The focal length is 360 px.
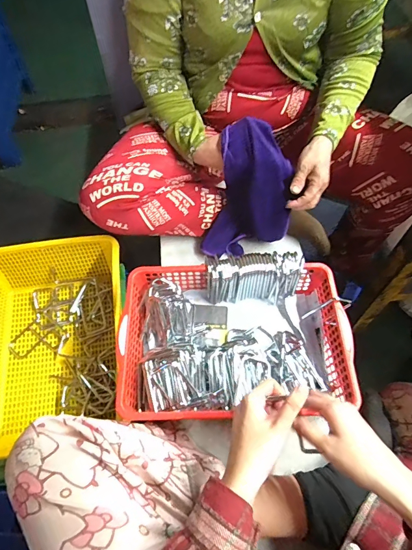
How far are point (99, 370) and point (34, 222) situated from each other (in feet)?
1.38

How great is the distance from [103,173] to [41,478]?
0.50 meters

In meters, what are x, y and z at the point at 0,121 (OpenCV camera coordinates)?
(-0.879, -0.659, 1.554)

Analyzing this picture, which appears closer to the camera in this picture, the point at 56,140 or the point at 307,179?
the point at 307,179

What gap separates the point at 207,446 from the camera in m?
0.57

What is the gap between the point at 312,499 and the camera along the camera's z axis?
0.50 metres

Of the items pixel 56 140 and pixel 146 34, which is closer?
pixel 146 34

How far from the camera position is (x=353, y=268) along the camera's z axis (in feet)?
3.23

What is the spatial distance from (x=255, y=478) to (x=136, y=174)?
52.5 centimetres

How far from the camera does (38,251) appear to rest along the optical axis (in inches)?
30.63

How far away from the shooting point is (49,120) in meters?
1.83

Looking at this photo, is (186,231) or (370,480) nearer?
(370,480)

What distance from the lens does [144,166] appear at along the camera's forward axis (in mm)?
678

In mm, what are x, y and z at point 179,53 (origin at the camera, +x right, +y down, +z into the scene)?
(-51, -426, 697)

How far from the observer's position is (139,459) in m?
0.48

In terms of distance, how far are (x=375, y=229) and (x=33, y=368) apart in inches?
31.22

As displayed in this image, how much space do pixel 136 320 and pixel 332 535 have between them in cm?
42.4

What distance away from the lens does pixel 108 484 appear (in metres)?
0.45

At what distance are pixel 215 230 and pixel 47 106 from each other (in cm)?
154.7

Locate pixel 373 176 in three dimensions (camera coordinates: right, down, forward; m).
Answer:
(0.323, -0.190, 0.699)

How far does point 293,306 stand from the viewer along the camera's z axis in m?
0.69

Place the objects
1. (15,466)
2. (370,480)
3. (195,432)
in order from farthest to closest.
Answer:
(195,432) → (15,466) → (370,480)

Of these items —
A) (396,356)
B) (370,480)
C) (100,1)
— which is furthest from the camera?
(396,356)
